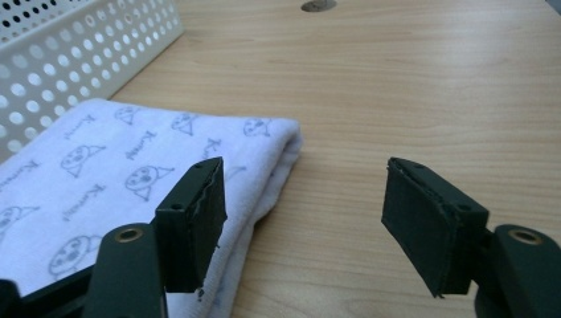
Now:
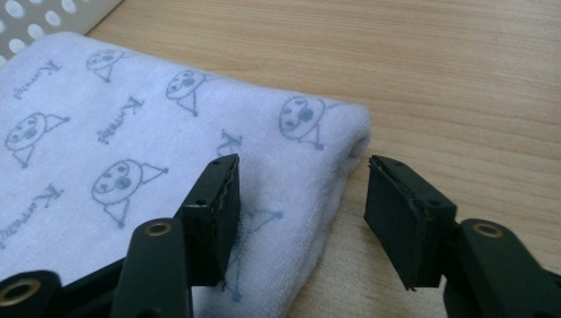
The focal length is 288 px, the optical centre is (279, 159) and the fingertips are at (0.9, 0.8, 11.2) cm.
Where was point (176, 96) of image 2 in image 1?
[178, 126]
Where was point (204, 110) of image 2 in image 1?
[197, 131]
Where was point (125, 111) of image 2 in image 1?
[143, 140]
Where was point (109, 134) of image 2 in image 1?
[133, 154]
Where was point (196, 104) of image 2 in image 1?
[192, 128]
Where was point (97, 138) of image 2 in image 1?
[125, 156]
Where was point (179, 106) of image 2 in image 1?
[180, 132]
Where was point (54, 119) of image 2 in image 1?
[95, 148]
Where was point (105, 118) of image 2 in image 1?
[130, 145]
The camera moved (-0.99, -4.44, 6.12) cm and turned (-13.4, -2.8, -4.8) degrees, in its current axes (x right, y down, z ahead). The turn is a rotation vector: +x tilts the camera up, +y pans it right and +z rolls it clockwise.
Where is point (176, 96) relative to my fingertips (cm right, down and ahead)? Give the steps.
Same point in image 1: (178, 126)
Lens distortion: small
With the camera's turn undone = (178, 126) rotated by (13.4, 2.8, 4.8) degrees = (194, 47)
Disparity in y = 47 - 96 = -49 px
Pixels from centre = 47 - 159 = -112 px
Depth = (focal length × move down - pixels from centre × move ahead) / disparity = (288 × (-4.44) - (-112) × 6.12) / (-49) = (-1278.72 - (-685.44)) / (-49) = -593.28 / (-49) = 12.1 cm
Right of the camera = (x - centre x) × depth / focal length = (176 - 279) × 12.1 / 288 = -4.3 cm
Down from the camera = (y - centre y) × depth / focal length = (96 - 159) × 12.1 / 288 = -2.6 cm
Offset = (right, down, depth) - fingertips = (-4.3, -2.6, 12.1) - (0.9, 0.8, 11.2) = (-5.2, -3.4, 0.9) cm
Between the fingers? no
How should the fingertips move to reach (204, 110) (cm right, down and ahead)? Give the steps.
Same point in image 1: (197, 131)
Lens distortion: small
With the camera's turn undone = (197, 131) rotated by (13.4, 2.8, 4.8) degrees = (214, 54)
Disparity in y = 54 - 110 = -56 px
Pixels from centre = 54 - 159 = -105 px
Depth = (focal length × move down - pixels from centre × move ahead) / disparity = (288 × (-4.44) - (-105) × 6.12) / (-56) = (-1278.72 - (-642.6)) / (-56) = -636.12 / (-56) = 11.4 cm
Right of the camera = (x - centre x) × depth / focal length = (204 - 279) × 11.4 / 288 = -3.0 cm
Down from the camera = (y - centre y) × depth / focal length = (110 - 159) × 11.4 / 288 = -1.9 cm
Offset = (right, down, depth) - fingertips = (-3.0, -1.9, 11.4) - (0.9, 0.8, 11.2) = (-3.9, -2.7, 0.2) cm
Between the fingers? no
